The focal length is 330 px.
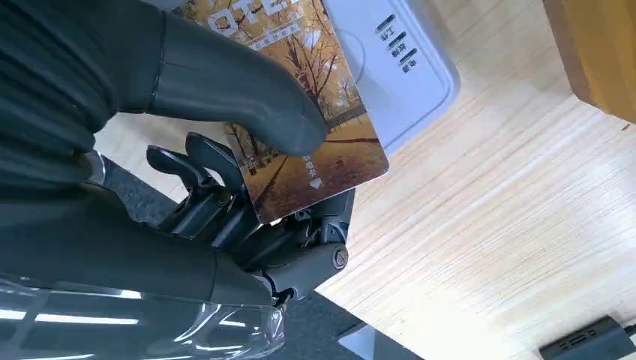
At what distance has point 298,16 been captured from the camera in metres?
0.120

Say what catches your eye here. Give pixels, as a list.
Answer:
- grey-white sensor (397, 67)
- card (340, 157)
